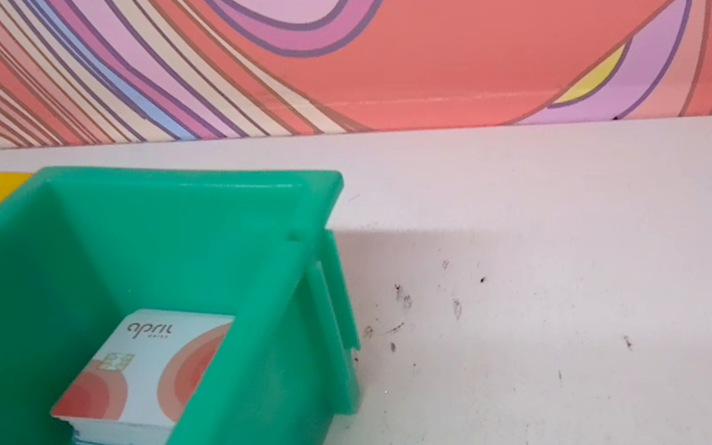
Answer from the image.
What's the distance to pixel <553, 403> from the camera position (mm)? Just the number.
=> 209
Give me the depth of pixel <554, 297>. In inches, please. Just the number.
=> 10.0
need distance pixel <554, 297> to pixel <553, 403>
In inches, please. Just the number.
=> 2.3
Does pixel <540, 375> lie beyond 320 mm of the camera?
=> No
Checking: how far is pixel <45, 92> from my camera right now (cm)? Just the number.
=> 50.8
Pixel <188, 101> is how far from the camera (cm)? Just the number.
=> 48.3
